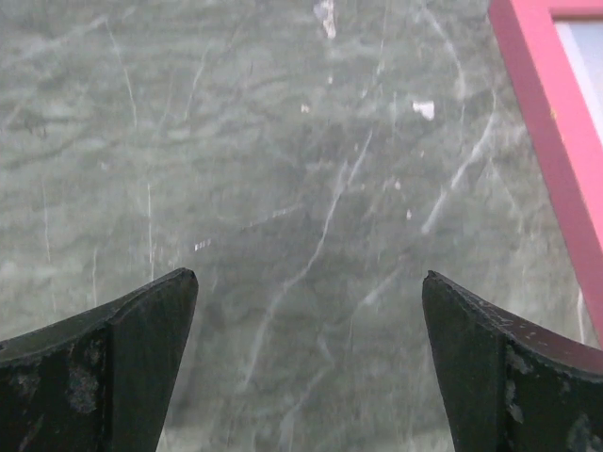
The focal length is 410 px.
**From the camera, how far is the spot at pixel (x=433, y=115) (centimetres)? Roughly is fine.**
21 cm

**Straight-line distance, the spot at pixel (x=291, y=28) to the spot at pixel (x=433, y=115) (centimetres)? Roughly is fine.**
9 cm

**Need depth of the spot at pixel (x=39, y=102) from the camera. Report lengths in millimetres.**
199 mm

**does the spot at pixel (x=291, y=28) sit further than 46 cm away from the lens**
no

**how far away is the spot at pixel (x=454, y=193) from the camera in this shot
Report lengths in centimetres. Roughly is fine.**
19 cm

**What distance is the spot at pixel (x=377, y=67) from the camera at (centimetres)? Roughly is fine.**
22 cm

